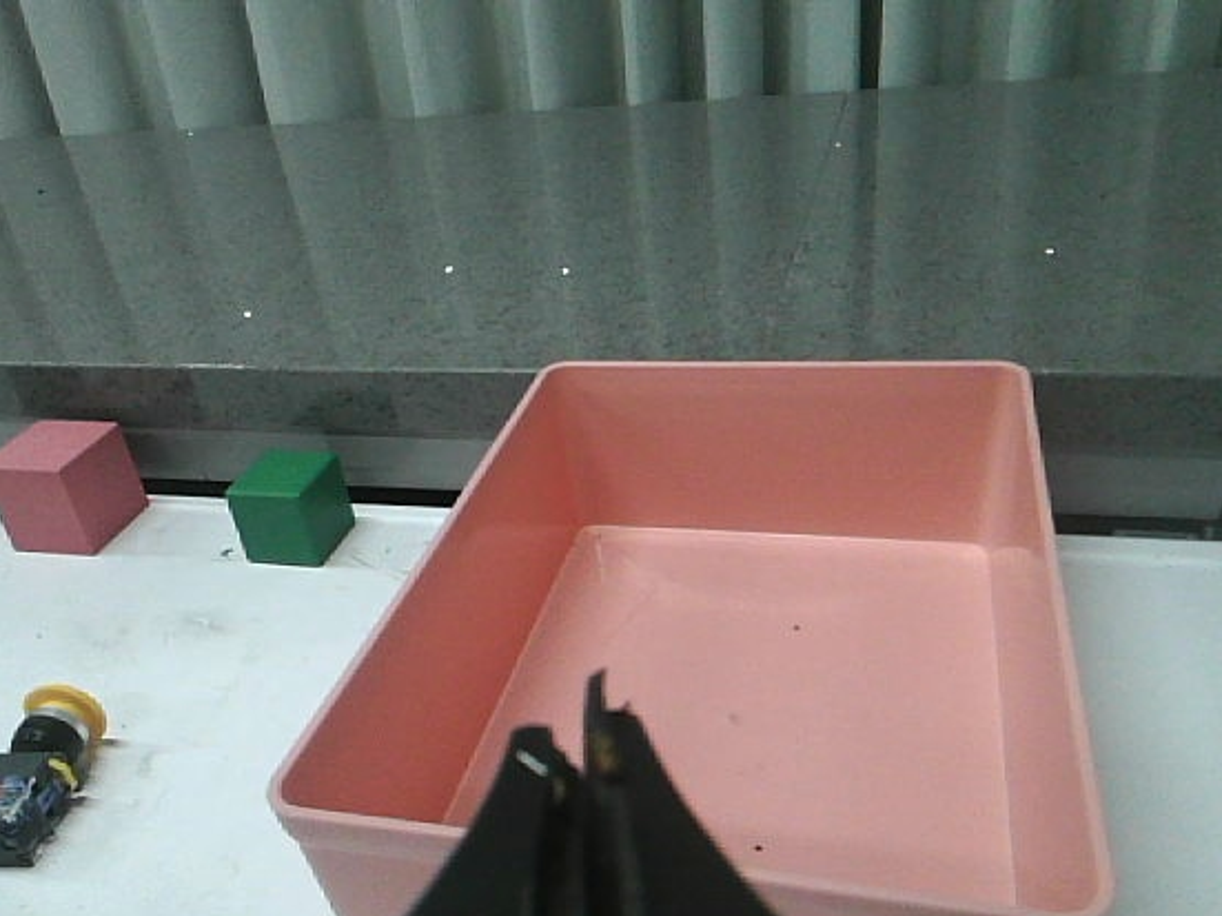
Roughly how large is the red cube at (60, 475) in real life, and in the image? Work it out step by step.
True size ≈ 9.3 cm
Edge pixels: (36, 423), (97, 551)
Size in the image = √((97 − 36)² + (551 − 423)²) = 142 px
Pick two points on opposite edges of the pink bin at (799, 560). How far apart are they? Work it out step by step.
True size ≈ 24.0 cm
Edge pixels: (393, 606), (1085, 729)
Size in the image = √((1085 − 393)² + (729 − 606)²) = 703 px
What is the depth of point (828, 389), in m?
0.543
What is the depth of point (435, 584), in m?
0.446
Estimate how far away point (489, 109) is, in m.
1.182
